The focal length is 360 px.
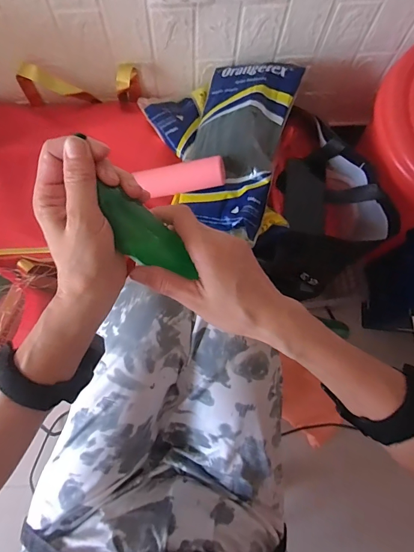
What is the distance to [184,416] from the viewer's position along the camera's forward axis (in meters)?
0.506

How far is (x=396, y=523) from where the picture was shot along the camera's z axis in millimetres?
668

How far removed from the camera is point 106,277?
27.5cm

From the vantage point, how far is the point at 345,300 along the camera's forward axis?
787 millimetres

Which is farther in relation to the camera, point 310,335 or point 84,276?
point 310,335

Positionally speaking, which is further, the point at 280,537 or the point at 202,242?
the point at 280,537

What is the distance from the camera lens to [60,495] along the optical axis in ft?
1.492

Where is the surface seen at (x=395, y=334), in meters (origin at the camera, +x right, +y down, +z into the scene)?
(0.377, 0.118, 0.745)

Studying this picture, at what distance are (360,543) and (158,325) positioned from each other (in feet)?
2.099

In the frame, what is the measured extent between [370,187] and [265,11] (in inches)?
13.05

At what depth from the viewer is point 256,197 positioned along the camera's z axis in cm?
60.4

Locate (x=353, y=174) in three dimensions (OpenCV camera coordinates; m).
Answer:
(0.258, -0.179, 0.654)

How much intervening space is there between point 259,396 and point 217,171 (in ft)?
1.141

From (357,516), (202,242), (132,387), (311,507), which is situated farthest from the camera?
(311,507)

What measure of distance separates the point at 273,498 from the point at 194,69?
0.728 metres

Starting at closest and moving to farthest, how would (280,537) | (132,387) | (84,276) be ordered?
(84,276) → (132,387) → (280,537)

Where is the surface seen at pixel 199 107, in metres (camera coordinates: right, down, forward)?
(-0.015, -0.310, 0.672)

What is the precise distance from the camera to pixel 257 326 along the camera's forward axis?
292mm

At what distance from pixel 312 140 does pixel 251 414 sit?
52.8 centimetres

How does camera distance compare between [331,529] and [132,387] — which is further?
[331,529]

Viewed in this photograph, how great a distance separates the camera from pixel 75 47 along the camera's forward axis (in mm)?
639

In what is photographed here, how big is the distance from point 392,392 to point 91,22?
0.678 m

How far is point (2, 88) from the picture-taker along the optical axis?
0.683m
